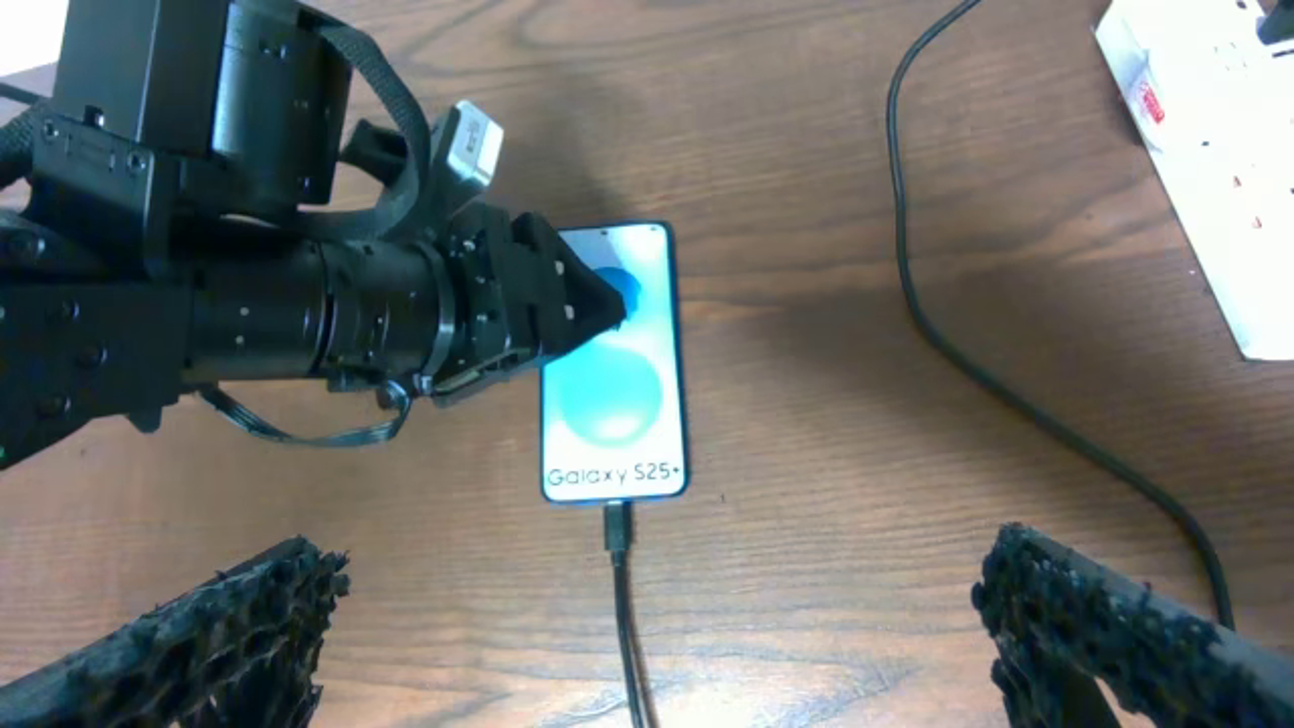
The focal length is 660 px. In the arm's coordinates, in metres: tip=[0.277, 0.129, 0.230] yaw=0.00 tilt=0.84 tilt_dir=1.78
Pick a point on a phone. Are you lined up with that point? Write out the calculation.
Phone: at (613, 413)
Where the gripper would land if it went straight down: (758, 618)
Error right in the picture ≈ -0.068 m
Error up in the picture ≈ 0.101 m
Picture right, in the arm's axes = (cos(yaw), sin(yaw)) = (cos(0.00), sin(0.00)) = (1.000, 0.000)
Picture up, in the arm's axes = (-sin(yaw), cos(yaw)) = (0.000, 1.000)
Move = error right × picture right + error up × picture up = -0.068 × (1.000, 0.000) + 0.101 × (0.000, 1.000) = (-0.068, 0.101) m
New position = tip + move = (0.277, 0.129) + (-0.068, 0.101) = (0.209, 0.230) m
Distance to move = √((-0.068)² + 0.101²) = 0.122 m
Lined up (within 0.02 m)? 0.122 ≥ 0.02, so no
